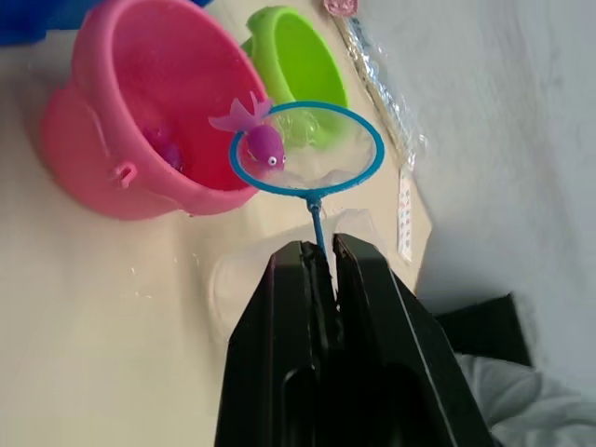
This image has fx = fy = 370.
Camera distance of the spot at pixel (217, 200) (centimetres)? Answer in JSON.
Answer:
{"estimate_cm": 18.8}
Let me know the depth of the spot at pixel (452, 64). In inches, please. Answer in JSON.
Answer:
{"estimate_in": 26.9}
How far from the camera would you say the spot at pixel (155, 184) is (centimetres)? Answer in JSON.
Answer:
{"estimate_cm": 17.1}
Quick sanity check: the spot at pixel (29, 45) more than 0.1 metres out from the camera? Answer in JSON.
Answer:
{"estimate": true}
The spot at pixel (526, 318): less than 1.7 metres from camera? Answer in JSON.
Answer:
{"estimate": true}
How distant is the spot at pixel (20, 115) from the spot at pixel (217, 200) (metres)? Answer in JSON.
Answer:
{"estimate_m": 0.125}
